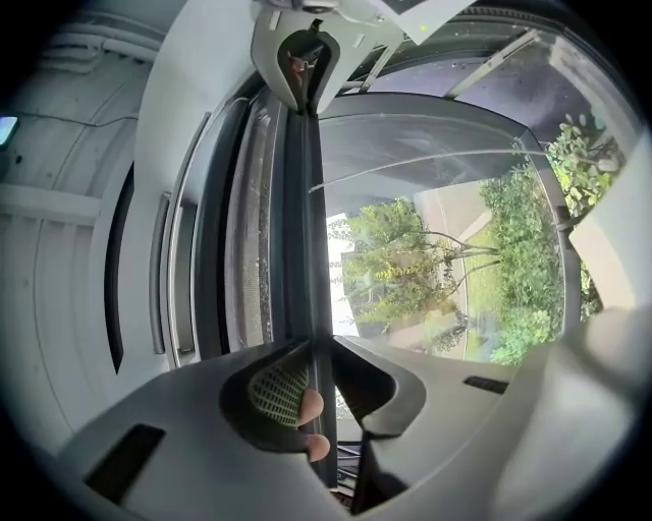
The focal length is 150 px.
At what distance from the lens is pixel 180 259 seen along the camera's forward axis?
0.599m

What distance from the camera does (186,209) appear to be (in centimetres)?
63.6

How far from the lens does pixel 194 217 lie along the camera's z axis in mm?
662
